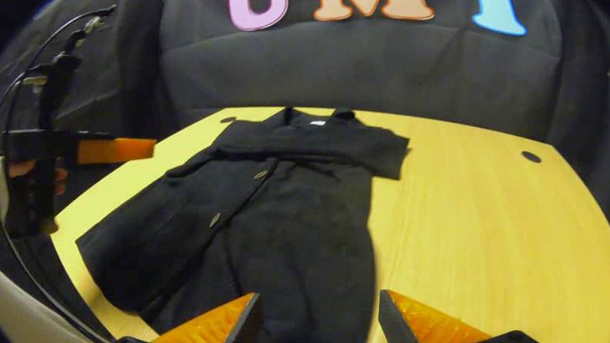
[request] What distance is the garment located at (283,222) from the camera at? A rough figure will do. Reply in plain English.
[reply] The camera is 28cm from the garment located at (283,222).
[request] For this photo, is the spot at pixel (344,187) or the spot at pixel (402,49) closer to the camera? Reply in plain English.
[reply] Should be the spot at pixel (344,187).
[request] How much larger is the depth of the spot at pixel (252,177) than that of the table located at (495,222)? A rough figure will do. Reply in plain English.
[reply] The spot at pixel (252,177) is 11cm farther back.
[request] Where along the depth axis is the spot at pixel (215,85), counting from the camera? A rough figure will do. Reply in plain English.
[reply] About 91cm from the camera.
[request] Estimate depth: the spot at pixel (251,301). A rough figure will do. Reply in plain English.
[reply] Looks like 12cm.
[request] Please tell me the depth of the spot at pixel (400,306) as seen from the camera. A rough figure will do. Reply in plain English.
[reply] Depth: 10cm.
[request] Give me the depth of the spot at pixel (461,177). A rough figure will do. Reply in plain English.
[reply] 36cm or so.
